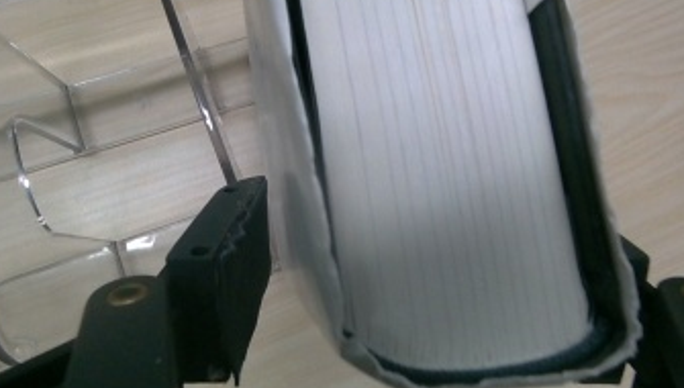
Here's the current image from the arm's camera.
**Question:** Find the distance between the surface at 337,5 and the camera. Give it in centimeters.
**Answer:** The camera sees the surface at 337,5 at a depth of 9.1 centimeters.

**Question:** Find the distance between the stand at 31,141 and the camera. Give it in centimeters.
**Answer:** The camera sees the stand at 31,141 at a depth of 24.9 centimeters.

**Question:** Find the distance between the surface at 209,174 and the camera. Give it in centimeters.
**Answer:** The camera sees the surface at 209,174 at a depth of 26.2 centimeters.

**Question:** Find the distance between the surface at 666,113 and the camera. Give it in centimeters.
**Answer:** The camera sees the surface at 666,113 at a depth of 31.5 centimeters.

